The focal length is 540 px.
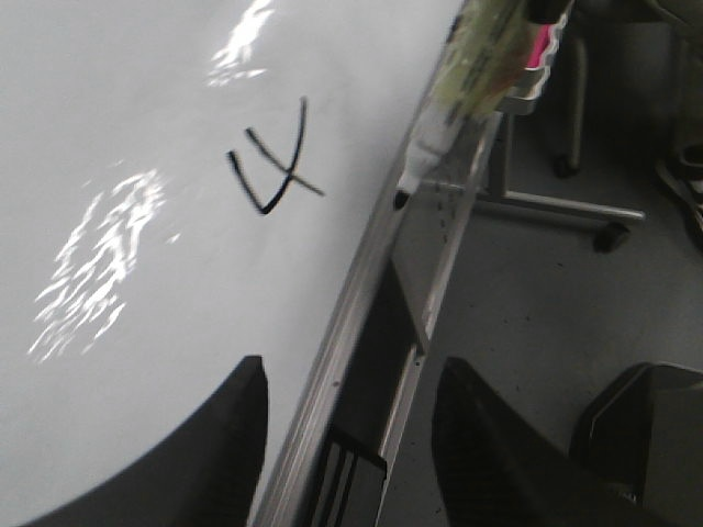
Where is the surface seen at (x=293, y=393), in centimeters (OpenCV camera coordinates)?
(-2.9, 7.6, 27.0)

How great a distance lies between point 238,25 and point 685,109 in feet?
3.732

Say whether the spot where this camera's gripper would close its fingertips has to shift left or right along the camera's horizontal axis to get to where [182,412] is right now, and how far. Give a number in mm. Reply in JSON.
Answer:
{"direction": "left", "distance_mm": 73}

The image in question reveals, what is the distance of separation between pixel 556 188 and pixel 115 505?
1281 mm

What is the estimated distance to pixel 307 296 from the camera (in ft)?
0.923

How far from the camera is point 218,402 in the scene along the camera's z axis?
0.089 m

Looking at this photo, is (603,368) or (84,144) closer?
(84,144)

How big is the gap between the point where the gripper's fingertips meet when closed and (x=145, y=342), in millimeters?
146

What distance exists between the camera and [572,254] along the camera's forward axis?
116.0cm

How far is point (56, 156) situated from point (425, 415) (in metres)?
0.943

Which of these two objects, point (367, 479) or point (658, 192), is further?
point (658, 192)

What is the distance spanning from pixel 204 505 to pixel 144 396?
0.598 ft

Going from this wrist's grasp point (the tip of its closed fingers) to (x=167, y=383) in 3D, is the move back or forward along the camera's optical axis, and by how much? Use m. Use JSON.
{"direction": "forward", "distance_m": 0.119}

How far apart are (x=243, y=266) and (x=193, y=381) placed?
0.057 m

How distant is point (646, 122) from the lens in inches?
49.76

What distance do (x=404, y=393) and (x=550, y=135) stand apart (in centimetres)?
88.0

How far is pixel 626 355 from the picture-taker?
1044 millimetres

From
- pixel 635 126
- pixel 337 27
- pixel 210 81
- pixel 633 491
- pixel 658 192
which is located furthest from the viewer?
pixel 635 126

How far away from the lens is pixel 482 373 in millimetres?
1081

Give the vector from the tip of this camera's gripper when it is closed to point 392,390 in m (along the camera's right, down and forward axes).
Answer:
(0.048, 0.142, 0.521)

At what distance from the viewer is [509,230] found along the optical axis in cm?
121.4

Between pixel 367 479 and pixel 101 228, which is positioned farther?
pixel 367 479

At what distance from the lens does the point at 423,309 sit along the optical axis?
0.677m

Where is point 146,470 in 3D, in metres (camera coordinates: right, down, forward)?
(-0.027, 0.030, 0.071)

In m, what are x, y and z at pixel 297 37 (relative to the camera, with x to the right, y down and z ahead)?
(-0.030, -0.112, 0.300)

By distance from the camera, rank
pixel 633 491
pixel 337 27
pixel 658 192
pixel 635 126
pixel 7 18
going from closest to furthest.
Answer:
1. pixel 7 18
2. pixel 337 27
3. pixel 633 491
4. pixel 658 192
5. pixel 635 126

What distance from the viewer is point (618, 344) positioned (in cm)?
105.6
